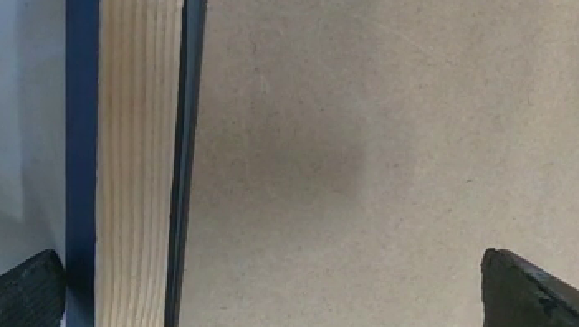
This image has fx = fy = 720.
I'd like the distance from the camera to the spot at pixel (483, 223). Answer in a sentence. In this image, the depth of the spot at pixel (483, 223) is roughly 8.2 inches.
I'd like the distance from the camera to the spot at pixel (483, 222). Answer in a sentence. In this image, the depth of the spot at pixel (483, 222) is roughly 8.2 inches.
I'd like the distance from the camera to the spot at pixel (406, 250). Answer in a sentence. In this image, the depth of the spot at pixel (406, 250) is roughly 7.7 inches.
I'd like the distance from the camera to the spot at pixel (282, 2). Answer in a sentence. In this image, the depth of the spot at pixel (282, 2) is roughly 5.7 inches.
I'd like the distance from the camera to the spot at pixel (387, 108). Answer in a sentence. In this image, the depth of the spot at pixel (387, 108) is roughly 6.7 inches.
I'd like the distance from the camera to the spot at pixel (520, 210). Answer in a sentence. In this image, the depth of the spot at pixel (520, 210) is roughly 8.6 inches.
